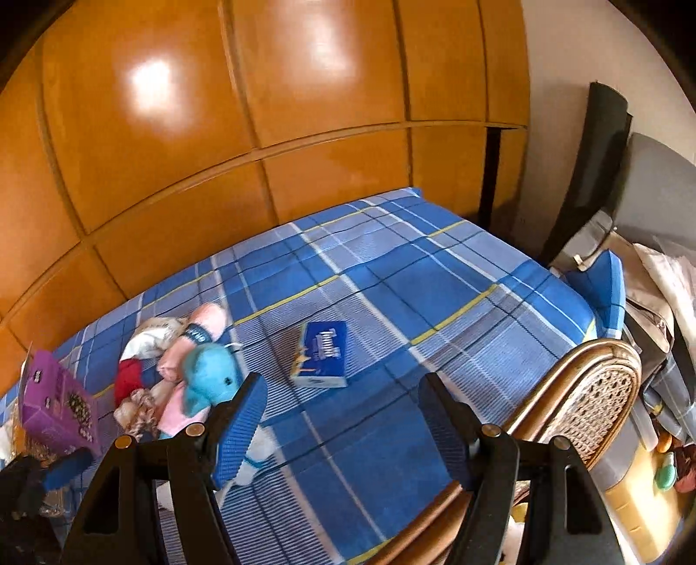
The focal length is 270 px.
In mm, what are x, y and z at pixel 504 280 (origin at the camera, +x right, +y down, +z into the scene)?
(231, -33, 330)

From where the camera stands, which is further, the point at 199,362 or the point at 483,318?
the point at 483,318

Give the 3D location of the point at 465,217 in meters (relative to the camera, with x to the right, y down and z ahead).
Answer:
(0.438, -0.306, 0.846)

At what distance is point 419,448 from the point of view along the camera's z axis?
0.197 m

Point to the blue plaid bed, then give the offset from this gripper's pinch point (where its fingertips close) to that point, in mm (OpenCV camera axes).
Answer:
[392, 268], offset (71, -87, 249)

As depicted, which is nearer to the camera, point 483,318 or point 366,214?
point 483,318

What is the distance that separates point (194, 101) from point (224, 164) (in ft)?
0.471

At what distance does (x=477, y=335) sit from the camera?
0.895ft

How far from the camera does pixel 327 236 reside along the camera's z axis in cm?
46.0

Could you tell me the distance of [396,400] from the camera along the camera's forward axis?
0.234 meters

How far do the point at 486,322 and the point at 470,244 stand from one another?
0.177 metres

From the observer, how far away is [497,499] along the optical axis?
0.043 m

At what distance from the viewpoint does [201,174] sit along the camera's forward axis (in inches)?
15.69

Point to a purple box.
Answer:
(55,405)

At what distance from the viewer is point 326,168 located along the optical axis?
1.694 ft

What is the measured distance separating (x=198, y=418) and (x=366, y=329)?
0.204 metres

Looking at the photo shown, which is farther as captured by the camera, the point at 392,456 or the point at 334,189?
the point at 334,189

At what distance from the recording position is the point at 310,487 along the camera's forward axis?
0.183 metres

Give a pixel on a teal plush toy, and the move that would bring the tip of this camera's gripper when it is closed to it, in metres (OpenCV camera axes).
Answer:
(208, 373), offset (-0.125, 0.028, 0.091)

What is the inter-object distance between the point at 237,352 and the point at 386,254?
25.8 centimetres

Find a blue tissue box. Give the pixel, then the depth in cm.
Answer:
(321,352), 25.8 cm
